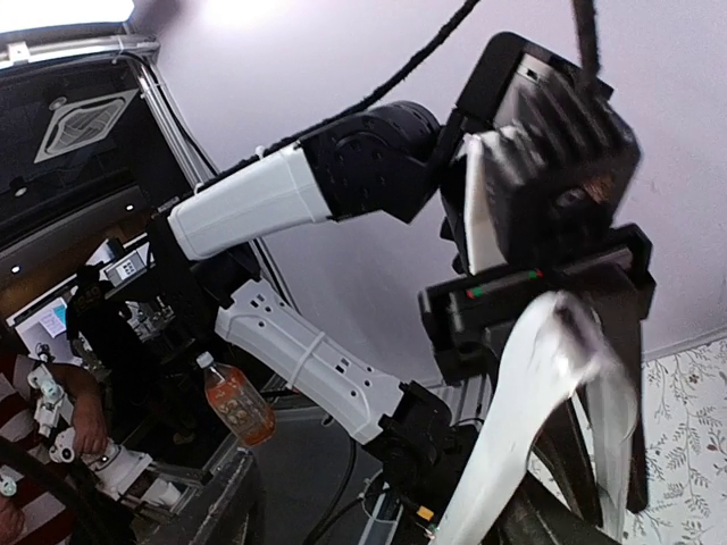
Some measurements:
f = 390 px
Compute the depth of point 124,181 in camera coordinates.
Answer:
421.2 cm
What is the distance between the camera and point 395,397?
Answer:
36.4 cm
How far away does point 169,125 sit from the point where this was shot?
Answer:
54.5 cm
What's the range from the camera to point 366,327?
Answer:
63.1 cm
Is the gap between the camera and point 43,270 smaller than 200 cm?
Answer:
nope
